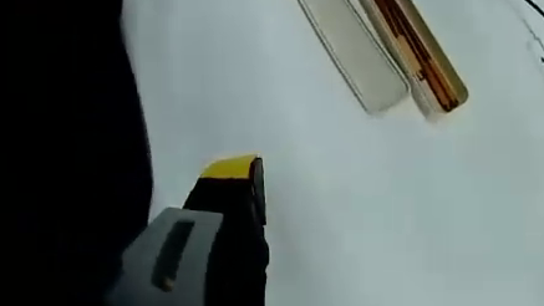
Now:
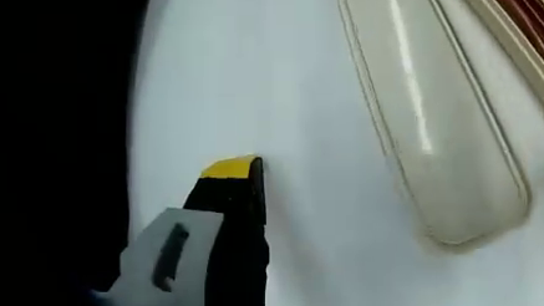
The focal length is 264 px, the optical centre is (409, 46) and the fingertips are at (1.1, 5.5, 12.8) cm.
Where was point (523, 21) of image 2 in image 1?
[386, 13]
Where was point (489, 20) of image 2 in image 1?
[371, 12]
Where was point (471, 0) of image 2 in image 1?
[364, 3]
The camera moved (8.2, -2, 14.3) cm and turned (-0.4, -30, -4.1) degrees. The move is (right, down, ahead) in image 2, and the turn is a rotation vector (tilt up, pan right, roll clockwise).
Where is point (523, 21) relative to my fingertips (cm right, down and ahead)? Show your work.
Match in image 1: (386, 13)
Lens distortion: too large to triangulate
Depth by eye ≈ 13.7 cm
Right of the camera ≈ 6.4 cm
Down from the camera ≈ -1.4 cm
Offset = (right, down, depth) − fingertips = (6.4, -1.4, 13.7) − (1.1, 5.5, 12.8) = (5.3, -6.9, 0.9) cm
Between the fingers? no
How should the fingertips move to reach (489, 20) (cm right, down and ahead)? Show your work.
Match in image 1: (371, 12)
Lens distortion: too large to triangulate
Depth by eye ≈ 14.0 cm
Right of the camera ≈ 4.4 cm
Down from the camera ≈ -1.4 cm
Offset = (right, down, depth) − fingertips = (4.4, -1.4, 14.0) − (1.1, 5.5, 12.8) = (3.3, -6.9, 1.2) cm
Between the fingers? no
